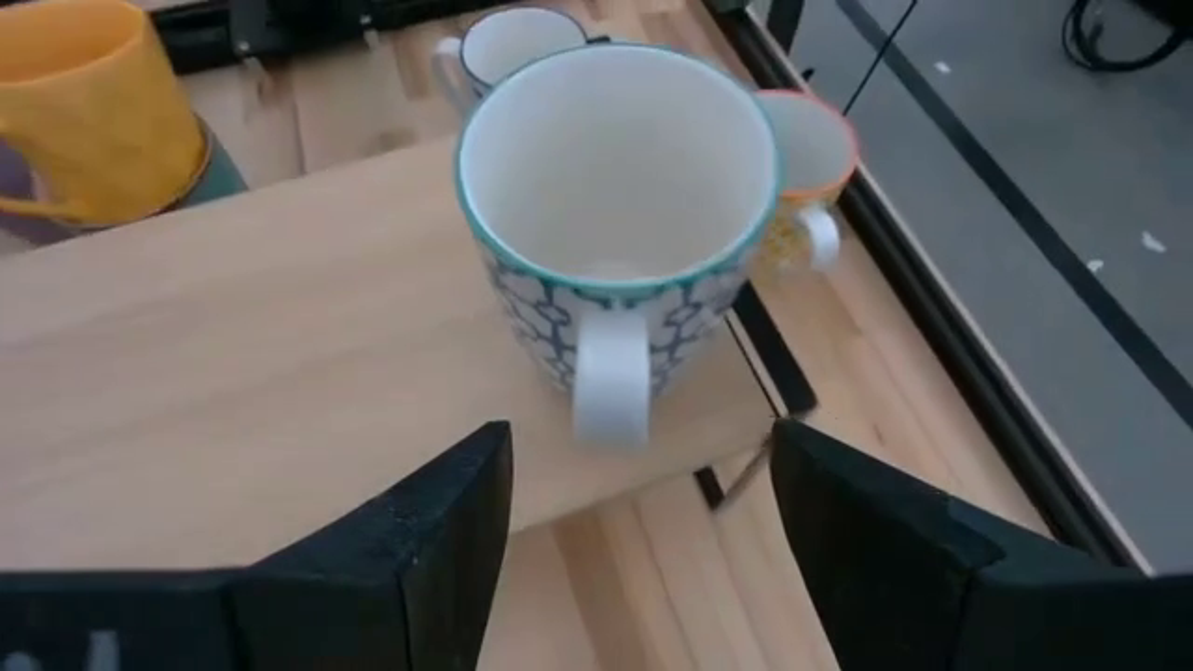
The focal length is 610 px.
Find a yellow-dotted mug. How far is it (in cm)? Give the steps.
Location: (813, 131)
Endpoints: (806, 93), (808, 263)
Apparent size = sqrt((808 - 806)^2 + (263 - 93)^2) = 170 px
Actual size: about 10.8 cm
Depth = focal length * actual size / apparent size = 610 * 10.8 / 170 = 38.8 cm
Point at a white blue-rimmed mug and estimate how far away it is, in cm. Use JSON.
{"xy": [519, 34], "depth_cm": 41.8}
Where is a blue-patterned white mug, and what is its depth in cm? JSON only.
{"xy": [619, 157], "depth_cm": 18.6}
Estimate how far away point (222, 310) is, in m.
0.268
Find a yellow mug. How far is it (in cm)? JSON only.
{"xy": [101, 129], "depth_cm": 29.4}
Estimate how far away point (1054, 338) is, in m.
1.250
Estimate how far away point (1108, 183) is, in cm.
144.6
